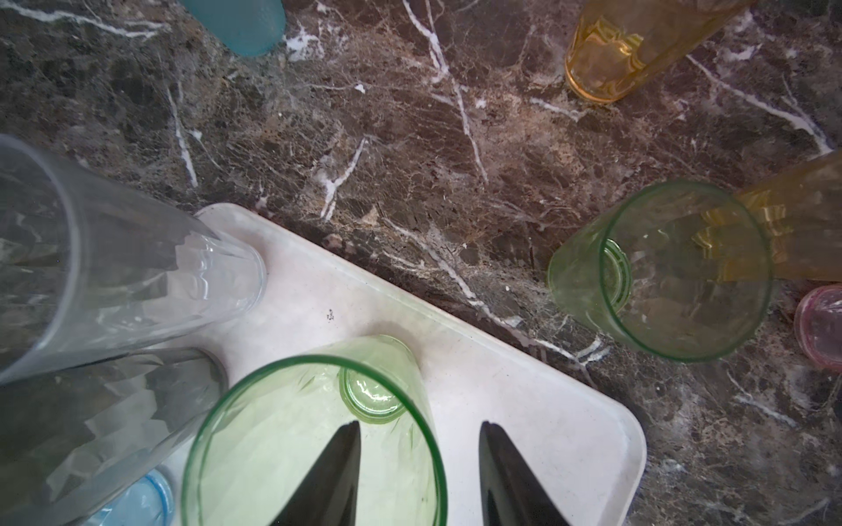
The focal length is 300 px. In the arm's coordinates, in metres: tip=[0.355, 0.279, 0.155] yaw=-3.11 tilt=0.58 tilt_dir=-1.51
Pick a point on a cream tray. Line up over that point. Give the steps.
Cream tray: pixel (524, 377)
Going straight down, the gripper lands at: (418, 439)
Gap right in the image ≈ 0.079 m
Gap up in the image ≈ -0.010 m (measured parallel to the ground, though from here the point appears above the landing spot)
Image right, in the arm's axes = (cos(yaw), sin(yaw)) = (cos(-3.11), sin(-3.11)) = (-1.000, -0.032)
Image up, in the arm's axes = (-sin(yaw), cos(yaw)) = (0.032, -1.000)
Move = gap right * image right + gap up * image up = 0.079 * (-1.000, -0.032) + (-0.010) * (0.032, -1.000) = (-0.079, 0.007) m
Goal = tip + move = (0.355, 0.279) + (-0.079, 0.007) = (0.276, 0.286) m
Distance to move = sqrt((-0.079)^2 + 0.007^2) = 0.079 m
Already lined up (within 0.02 m)? 0.079 >= 0.02, so no
